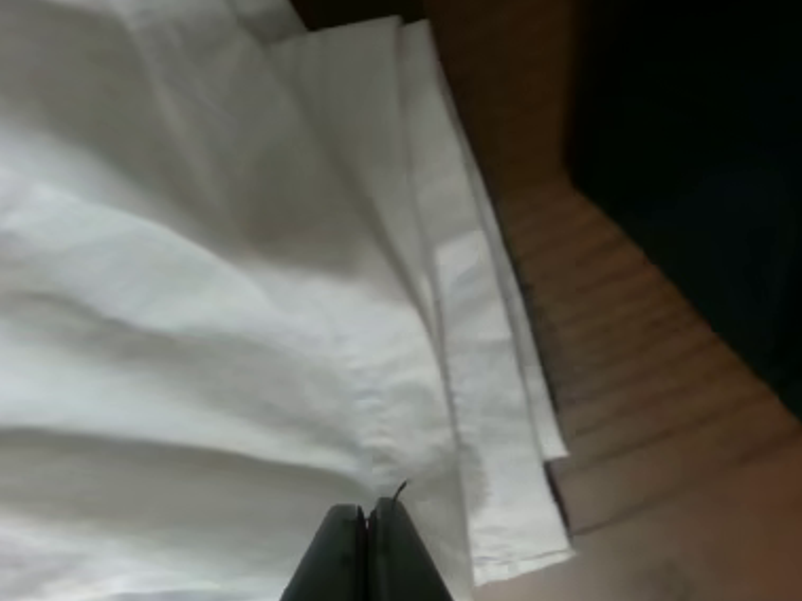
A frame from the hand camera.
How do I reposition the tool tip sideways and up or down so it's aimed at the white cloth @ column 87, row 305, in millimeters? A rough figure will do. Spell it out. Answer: left: sixty-one millimetres, then up: eight millimetres
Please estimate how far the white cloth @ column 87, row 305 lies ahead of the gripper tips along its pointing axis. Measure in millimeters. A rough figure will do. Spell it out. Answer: sixty-four millimetres
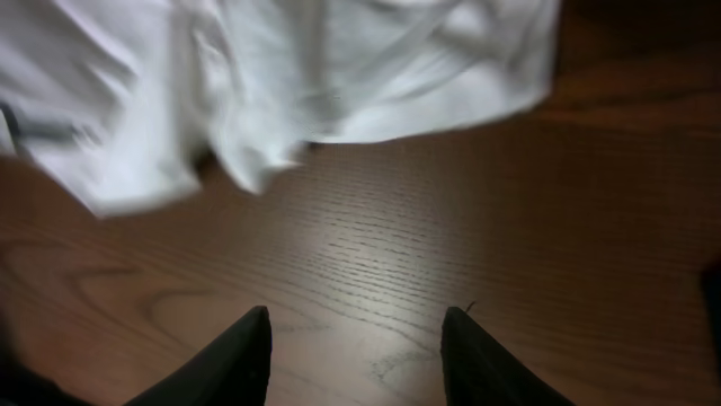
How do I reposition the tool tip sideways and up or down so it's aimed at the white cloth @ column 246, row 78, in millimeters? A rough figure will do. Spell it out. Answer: left: eighty millimetres, then up: forty-three millimetres
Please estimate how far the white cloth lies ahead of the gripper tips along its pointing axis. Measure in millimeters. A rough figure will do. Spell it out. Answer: one hundred ninety-nine millimetres
